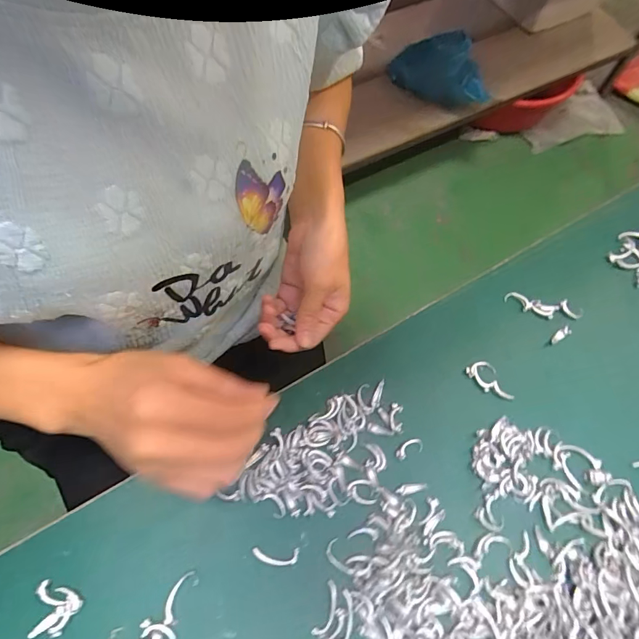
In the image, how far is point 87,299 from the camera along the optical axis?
222mm

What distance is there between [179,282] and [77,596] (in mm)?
202

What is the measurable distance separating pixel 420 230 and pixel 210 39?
1.20 meters

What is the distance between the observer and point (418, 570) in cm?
27.4

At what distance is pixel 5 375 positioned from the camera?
0.840 ft

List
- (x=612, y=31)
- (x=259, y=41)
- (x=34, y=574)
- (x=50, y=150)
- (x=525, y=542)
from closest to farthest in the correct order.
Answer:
1. (x=50, y=150)
2. (x=259, y=41)
3. (x=34, y=574)
4. (x=525, y=542)
5. (x=612, y=31)

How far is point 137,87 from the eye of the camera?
18.5cm

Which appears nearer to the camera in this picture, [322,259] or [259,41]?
[259,41]

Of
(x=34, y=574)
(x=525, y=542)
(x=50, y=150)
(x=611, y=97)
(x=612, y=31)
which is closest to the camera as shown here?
(x=50, y=150)

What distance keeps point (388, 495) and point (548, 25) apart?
1.58 metres

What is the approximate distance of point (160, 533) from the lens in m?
0.27

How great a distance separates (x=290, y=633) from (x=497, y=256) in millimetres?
1124

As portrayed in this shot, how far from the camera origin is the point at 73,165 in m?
0.19

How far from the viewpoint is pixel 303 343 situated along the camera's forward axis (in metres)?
0.35

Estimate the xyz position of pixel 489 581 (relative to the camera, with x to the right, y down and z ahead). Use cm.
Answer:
(11.1, 17.1, 27.4)

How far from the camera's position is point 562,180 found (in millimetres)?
1318

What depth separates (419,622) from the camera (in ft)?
0.86

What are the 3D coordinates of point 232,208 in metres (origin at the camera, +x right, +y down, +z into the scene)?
(-0.050, -0.064, 0.242)

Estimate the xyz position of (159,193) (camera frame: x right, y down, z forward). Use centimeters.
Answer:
(-8.2, -6.5, 21.6)

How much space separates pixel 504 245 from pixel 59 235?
120.0cm

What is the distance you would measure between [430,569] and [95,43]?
337 millimetres

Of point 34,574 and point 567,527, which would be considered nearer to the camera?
point 34,574

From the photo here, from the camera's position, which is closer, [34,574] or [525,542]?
[34,574]
